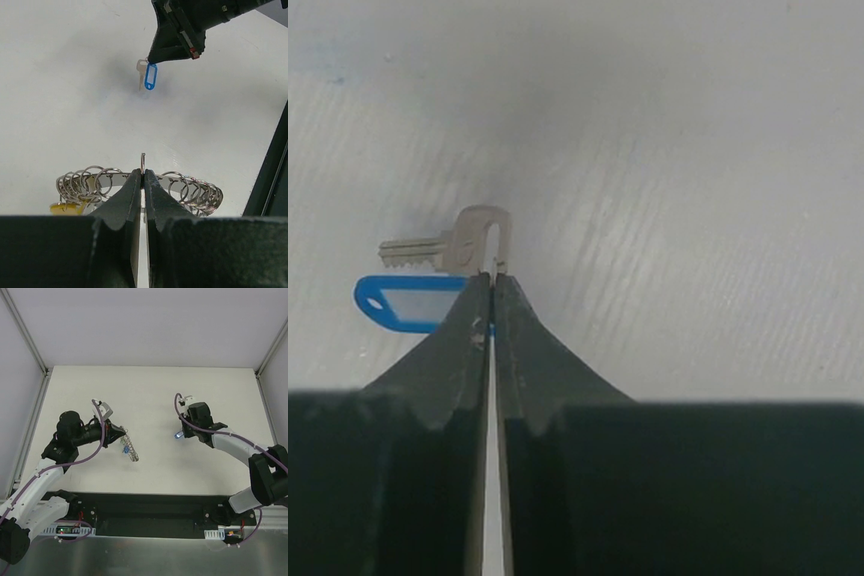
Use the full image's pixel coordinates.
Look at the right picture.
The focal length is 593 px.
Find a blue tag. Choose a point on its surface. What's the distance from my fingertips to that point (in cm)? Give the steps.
Where the fingertips would meet: pixel (492, 290), depth ≈ 14.9 cm
Blue tag: pixel (408, 301), depth ≈ 20.4 cm
Forward = object depth - fingertip depth = 20.4 - 14.9 = 5.5 cm
Right of the fingertips ≈ -2.9 cm
Down from the fingertips ≈ 1.0 cm
Straight-line distance = √(forward² + right² + down²) = √(5.5² + (-2.9)² + 1.0²) = 6.3 cm
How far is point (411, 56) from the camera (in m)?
0.203
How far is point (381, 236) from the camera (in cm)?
20.8
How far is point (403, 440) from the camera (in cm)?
3.7
